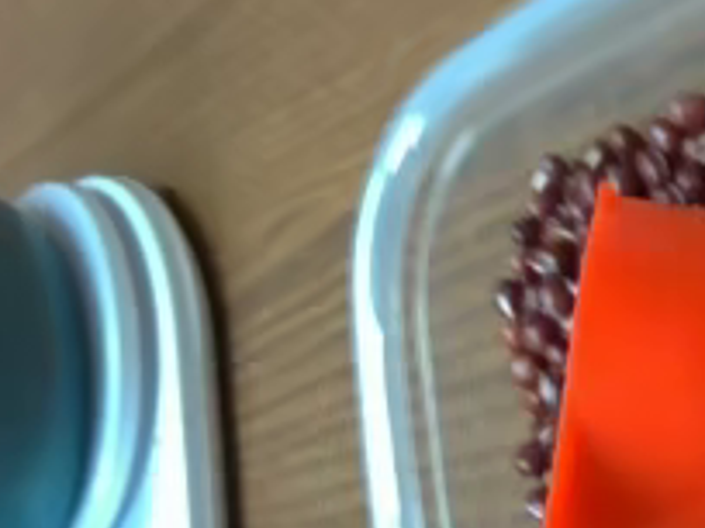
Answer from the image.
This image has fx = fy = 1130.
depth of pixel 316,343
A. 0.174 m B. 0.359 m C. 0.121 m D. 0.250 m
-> B
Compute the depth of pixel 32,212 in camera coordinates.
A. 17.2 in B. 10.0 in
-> A
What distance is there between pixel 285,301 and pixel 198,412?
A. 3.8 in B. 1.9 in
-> B
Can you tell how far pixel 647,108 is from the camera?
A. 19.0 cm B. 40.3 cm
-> A
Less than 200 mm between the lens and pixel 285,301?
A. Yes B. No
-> B
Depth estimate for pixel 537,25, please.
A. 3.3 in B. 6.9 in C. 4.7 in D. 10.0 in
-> B
